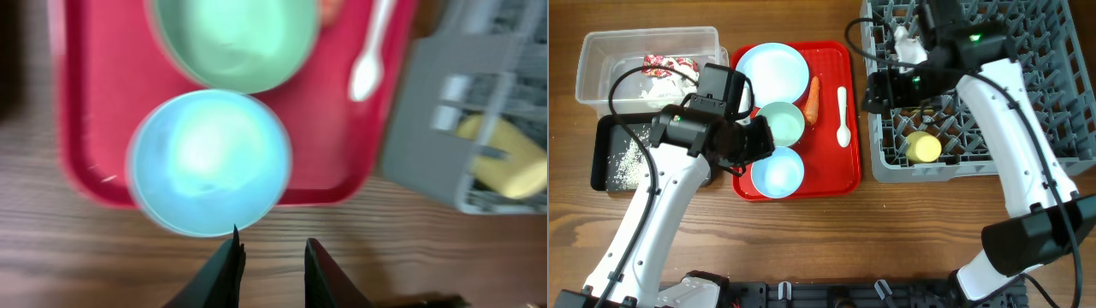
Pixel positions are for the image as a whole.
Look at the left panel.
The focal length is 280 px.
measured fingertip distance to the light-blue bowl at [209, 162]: 16 centimetres.
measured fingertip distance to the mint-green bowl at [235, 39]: 20 centimetres.
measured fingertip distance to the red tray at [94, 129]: 20 centimetres.
